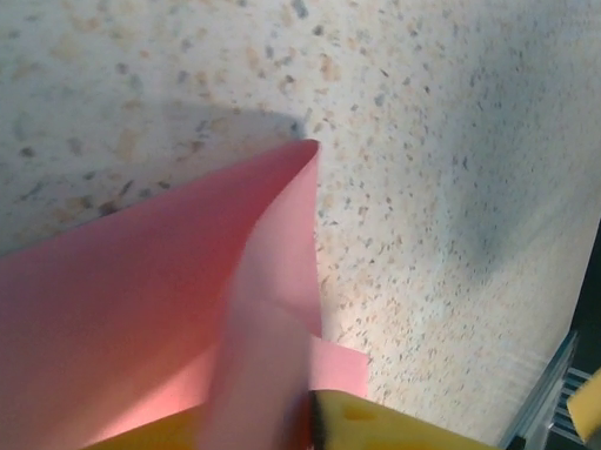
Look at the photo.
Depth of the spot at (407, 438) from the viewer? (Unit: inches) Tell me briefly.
From the viewpoint of this photo, the spot at (407, 438) is 2.7 inches away.
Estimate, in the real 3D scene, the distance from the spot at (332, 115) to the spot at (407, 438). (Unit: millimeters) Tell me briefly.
The straight-line distance between the spot at (332, 115) and the spot at (407, 438) is 78 millimeters.
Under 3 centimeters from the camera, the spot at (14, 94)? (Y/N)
N.
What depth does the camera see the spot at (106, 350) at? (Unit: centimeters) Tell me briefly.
The distance between the lens and the spot at (106, 350) is 7.8 centimeters.
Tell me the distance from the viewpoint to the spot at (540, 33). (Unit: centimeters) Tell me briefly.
From where the picture was taken, the spot at (540, 33) is about 21.5 centimeters away.
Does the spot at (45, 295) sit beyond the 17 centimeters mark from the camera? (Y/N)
N.
